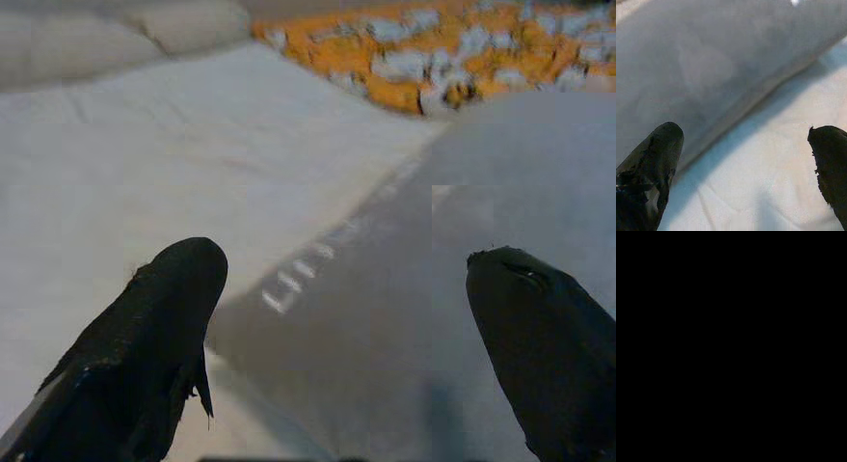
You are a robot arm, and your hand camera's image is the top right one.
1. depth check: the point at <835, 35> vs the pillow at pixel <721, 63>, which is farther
The point at <835, 35> lies farther out.
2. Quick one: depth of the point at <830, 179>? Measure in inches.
About 3.2 inches from the camera.
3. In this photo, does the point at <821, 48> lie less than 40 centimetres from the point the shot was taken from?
yes
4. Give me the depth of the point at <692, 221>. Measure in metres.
It's about 0.235 metres away.
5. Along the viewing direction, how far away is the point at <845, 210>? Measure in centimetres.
Approximately 7.1 centimetres.
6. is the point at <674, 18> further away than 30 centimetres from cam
no
